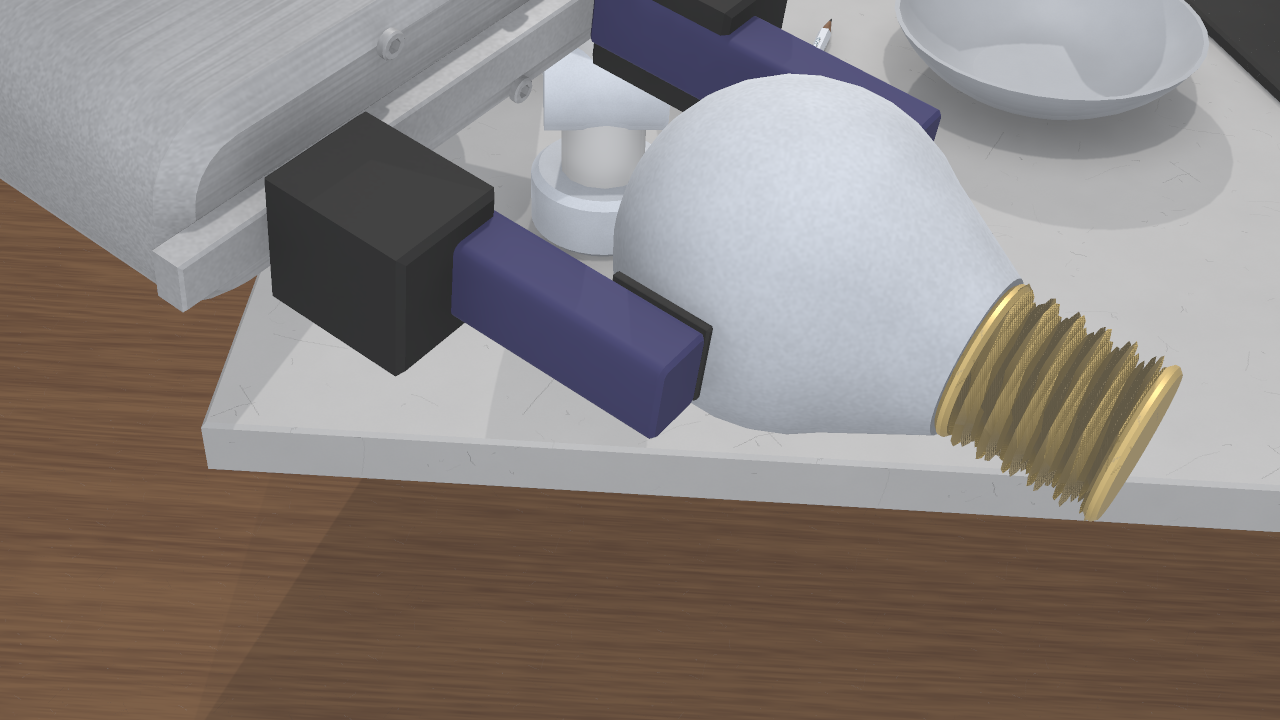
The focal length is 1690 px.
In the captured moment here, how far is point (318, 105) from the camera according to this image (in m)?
0.25

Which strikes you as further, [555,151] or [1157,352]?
[555,151]

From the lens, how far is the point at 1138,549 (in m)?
1.86

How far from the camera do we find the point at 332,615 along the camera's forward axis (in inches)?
68.87

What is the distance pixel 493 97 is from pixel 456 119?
20 millimetres

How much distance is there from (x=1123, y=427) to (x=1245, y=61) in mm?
913

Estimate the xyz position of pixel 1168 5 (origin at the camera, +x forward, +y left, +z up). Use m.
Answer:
(1.052, -0.328, 0.220)

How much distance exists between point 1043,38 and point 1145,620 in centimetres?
89.5

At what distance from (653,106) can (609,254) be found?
0.09 m

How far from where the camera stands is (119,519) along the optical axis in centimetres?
184.4

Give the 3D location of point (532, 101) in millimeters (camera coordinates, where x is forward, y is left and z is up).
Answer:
(1007, 64, 154)

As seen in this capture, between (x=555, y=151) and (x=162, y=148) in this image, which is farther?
(x=555, y=151)

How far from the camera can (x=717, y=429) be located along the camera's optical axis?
790mm

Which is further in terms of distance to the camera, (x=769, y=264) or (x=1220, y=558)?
(x=1220, y=558)

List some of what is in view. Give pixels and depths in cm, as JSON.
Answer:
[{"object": "bulb", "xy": [872, 290], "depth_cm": 23.1}]

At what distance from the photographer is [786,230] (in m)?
0.23

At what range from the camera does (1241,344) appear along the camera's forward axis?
85.3 cm

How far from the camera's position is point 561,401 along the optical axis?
802 mm
